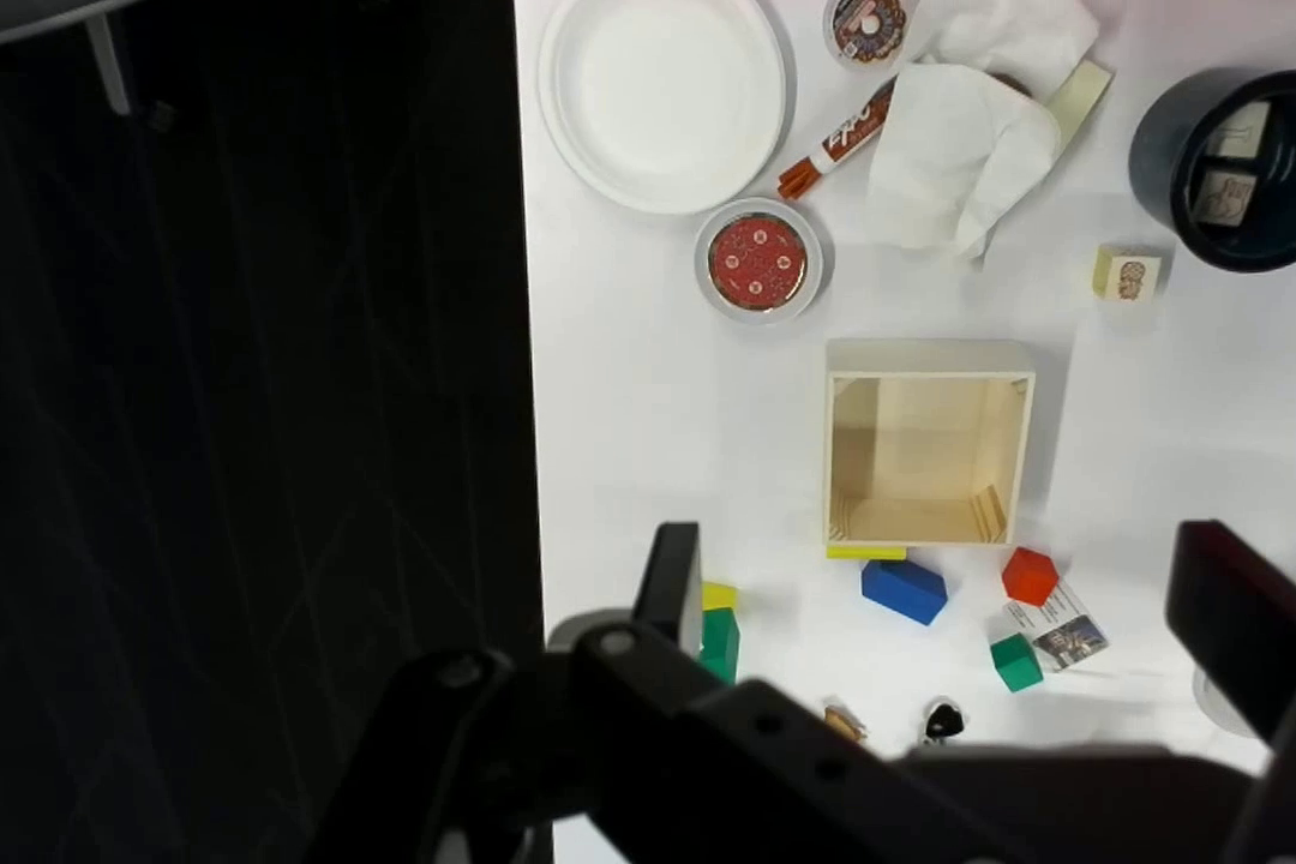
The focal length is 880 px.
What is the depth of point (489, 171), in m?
1.280
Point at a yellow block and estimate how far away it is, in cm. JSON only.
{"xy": [726, 592], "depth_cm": 70.8}
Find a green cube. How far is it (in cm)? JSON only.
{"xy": [1014, 661], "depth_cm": 69.7}
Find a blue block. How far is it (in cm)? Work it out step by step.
Location: (903, 586)
Endpoints: (864, 568), (944, 605)
Size in pixels = sqrt((944 - 864)^2 + (605 - 568)^2) = 88 px
Actual size ≈ 6.6 cm
Distance from the camera = focal length * actual size / size in pixels = 880 * 6.6 / 88 = 66.0 cm
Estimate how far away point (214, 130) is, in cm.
126.4
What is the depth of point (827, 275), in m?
0.591
